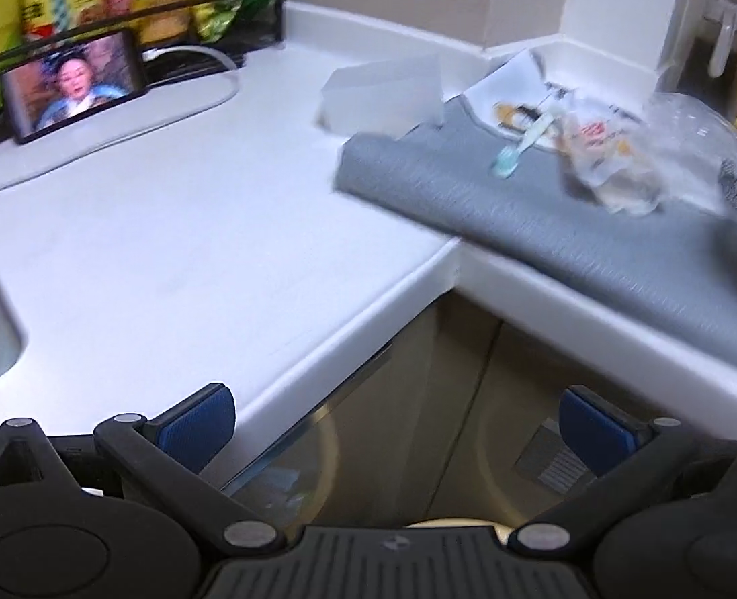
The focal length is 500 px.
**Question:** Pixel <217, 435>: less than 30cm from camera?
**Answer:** yep

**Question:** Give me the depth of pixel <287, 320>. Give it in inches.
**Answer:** 9.9in

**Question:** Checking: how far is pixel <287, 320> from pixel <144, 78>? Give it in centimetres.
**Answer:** 37.5cm

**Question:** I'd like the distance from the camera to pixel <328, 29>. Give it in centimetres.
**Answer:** 55.2cm

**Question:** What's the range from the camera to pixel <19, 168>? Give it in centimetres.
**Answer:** 34.9cm

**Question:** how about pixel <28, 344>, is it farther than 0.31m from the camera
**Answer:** nope

